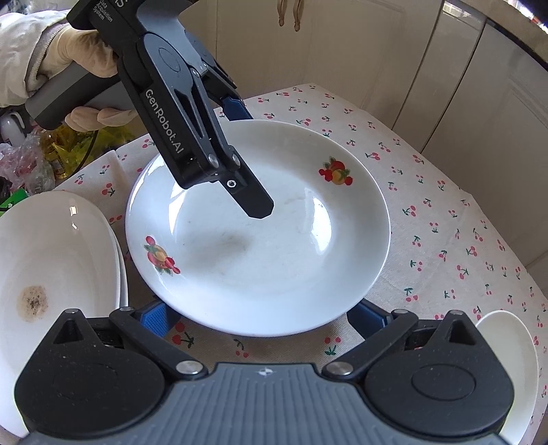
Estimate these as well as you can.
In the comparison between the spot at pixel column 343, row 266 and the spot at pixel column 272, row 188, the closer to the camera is the spot at pixel column 343, row 266.
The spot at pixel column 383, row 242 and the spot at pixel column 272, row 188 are 10.0 centimeters apart.
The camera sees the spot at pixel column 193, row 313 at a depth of 10.9 centimeters.
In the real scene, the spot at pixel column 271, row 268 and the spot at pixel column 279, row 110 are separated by 20.3 centimeters, point to point.
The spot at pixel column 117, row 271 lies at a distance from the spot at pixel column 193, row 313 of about 5.2 centimeters.
